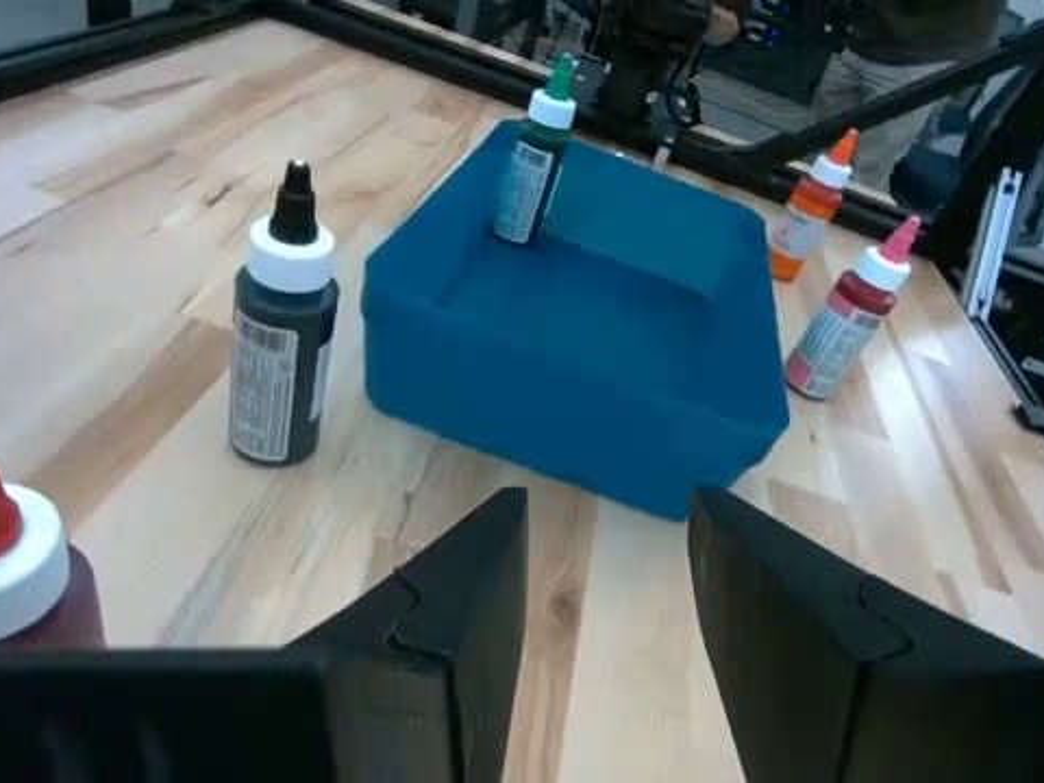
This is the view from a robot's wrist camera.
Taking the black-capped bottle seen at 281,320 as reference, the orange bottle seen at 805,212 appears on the right side in the photo.
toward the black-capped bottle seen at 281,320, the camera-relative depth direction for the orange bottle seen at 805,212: closer
